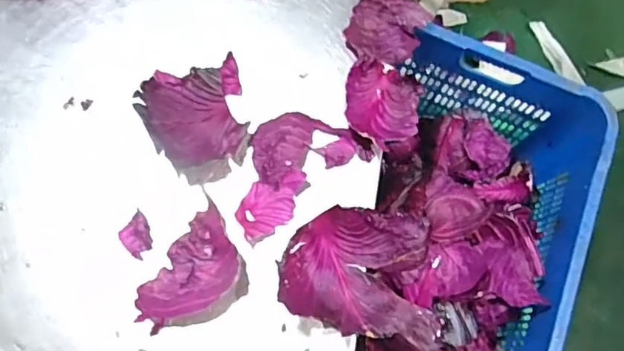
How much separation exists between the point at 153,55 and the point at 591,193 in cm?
65.7

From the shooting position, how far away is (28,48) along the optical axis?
23.72 inches

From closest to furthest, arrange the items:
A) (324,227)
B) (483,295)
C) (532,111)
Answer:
(324,227) → (483,295) → (532,111)

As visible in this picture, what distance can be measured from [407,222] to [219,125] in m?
0.222

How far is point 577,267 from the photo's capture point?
75.9 centimetres

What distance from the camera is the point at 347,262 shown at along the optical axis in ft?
1.753

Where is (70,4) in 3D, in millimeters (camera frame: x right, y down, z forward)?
(-281, -198, 618)

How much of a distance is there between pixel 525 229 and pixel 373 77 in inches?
15.65

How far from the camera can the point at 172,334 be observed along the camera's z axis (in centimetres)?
51.6

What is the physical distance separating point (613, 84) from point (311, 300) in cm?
133.5

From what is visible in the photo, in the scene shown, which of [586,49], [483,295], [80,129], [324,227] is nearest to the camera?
[324,227]

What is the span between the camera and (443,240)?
816 mm

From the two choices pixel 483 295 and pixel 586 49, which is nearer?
pixel 483 295

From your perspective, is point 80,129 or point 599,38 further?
point 599,38

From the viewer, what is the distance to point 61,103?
0.587 m

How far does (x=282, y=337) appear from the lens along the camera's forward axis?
1.686 feet

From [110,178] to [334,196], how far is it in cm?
24.1

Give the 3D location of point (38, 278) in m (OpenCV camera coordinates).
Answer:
(-0.276, 0.104, 0.528)

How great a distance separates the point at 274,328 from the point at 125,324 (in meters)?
0.148

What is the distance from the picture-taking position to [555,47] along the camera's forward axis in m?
1.487

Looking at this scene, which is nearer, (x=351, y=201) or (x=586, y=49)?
(x=351, y=201)

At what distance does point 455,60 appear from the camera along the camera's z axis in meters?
0.889

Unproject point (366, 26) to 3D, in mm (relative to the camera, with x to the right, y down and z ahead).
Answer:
(62, -170, 614)
